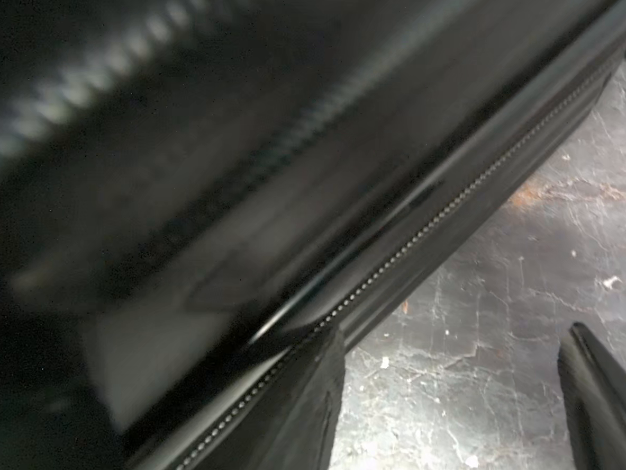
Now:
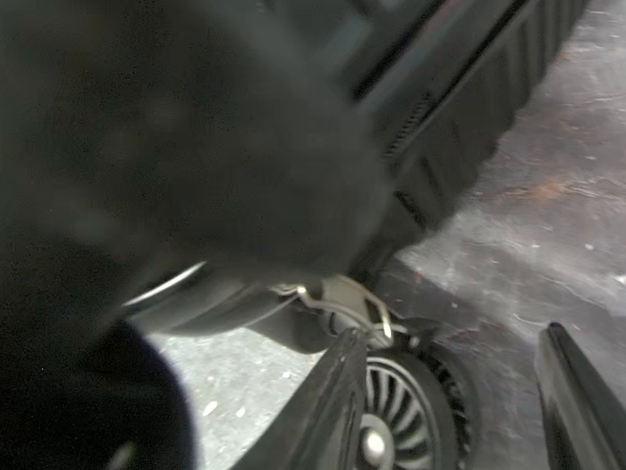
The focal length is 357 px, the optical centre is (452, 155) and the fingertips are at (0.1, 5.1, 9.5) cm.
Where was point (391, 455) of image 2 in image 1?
out of view
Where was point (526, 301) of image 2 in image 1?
[518, 317]
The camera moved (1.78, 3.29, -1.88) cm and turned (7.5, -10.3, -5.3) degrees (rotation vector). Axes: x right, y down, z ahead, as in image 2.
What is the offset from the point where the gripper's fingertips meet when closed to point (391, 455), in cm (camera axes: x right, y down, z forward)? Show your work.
In image 1: out of view, so can't triangulate
Depth ≈ 11.2 cm
Right of the camera ≈ -1.9 cm
Down from the camera ≈ 8.8 cm
From the fingertips = (right, down, depth) - fingertips = (-1.9, 8.8, 11.2) - (0.1, 5.1, 9.5) = (-2.0, 3.7, 1.7) cm
Is that point where the fingertips would close? no
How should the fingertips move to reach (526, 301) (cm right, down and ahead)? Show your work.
In image 1: (518, 317)
Lens distortion: small
Corrected for the turn = (518, 317) rotated by (-7.5, 10.3, 5.3) degrees = (575, 397)
Shift in y = 397 - 301 = 96 px
Pixels from centre = 397 - 155 = 242 px
Depth = (focal length · move down - pixels from centre · move ahead) / shift = (357 · 3.29 - 242 · (-1.88)) / 96 = (1174.53 - (-454.96)) / 96 = 1629.49 / 96 = 17.0 cm
Right of the camera ≈ 3.5 cm
Down from the camera ≈ 6.5 cm
From the fingertips = (right, down, depth) - fingertips = (3.5, 6.5, 17.0) - (0.1, 5.1, 9.5) = (3.4, 1.4, 7.5) cm
Is that point where the fingertips would close? no
